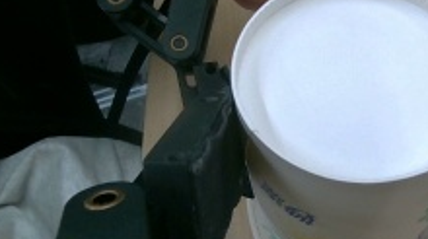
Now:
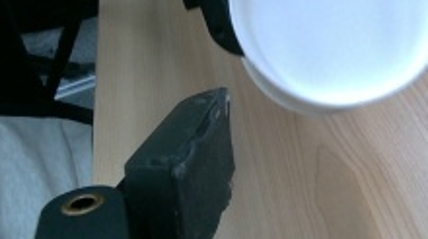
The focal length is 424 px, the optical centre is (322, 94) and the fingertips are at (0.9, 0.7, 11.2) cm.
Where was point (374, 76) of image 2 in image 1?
[402, 154]
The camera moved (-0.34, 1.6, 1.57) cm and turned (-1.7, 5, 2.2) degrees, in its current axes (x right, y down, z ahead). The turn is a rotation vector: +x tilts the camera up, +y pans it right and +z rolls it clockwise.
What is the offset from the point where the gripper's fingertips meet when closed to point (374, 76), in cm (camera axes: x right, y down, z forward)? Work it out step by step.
In image 1: (402, 154)
Lens distortion: small
Without the rotation = (402, 154) rotated by (1.7, -5, -2.2) degrees = (366, 138)
Shift in y = 138 - 76 = 62 px
Pixels from centre = 138 - 94 = 44 px
Depth = (focal length · move down - pixels from centre · move ahead) / shift = (424 · 1.6 - 44 · 1.57) / 62 = (678.4 - 69.08) / 62 = 609.32 / 62 = 9.8 cm
Right of the camera = (x - centre x) · depth / focal length = (374 - 322) · 9.8 / 424 = 1.2 cm
Down from the camera = (y - centre y) · depth / focal length = (76 - 94) · 9.8 / 424 = -0.4 cm
Offset = (right, down, depth) - fingertips = (1.2, -0.4, 9.8) - (0.9, 0.7, 11.2) = (0.3, -1.1, -1.4) cm
Between the fingers? maybe
